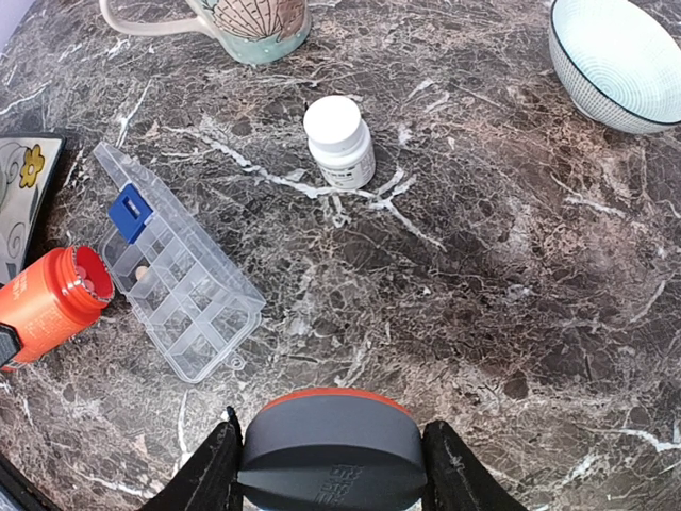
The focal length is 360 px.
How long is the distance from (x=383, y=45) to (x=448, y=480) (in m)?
0.270

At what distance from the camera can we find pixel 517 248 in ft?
0.649

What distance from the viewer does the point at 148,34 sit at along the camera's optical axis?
0.195m

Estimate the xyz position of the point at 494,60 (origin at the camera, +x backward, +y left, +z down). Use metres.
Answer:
(-0.223, -0.120, -0.144)

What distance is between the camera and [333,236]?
0.720ft

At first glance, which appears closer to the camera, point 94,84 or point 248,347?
point 248,347

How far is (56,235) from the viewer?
10.47 inches

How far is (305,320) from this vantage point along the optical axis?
0.213 m

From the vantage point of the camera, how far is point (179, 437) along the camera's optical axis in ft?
0.697

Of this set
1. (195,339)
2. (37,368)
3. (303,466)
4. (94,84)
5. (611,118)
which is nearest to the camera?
(303,466)

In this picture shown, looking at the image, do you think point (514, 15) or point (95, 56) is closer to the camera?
point (514, 15)

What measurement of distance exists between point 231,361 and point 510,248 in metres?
0.183

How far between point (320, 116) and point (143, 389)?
21.4cm

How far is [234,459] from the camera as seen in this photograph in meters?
0.085

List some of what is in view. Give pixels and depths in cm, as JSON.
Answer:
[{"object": "blue clasp", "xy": [130, 212], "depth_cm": 15.4}, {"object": "flowered tray", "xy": [21, 181], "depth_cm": 28.1}]

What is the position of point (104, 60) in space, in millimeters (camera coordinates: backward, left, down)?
(-302, 244, -211)

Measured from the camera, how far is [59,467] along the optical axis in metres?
0.225

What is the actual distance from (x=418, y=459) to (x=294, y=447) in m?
0.030
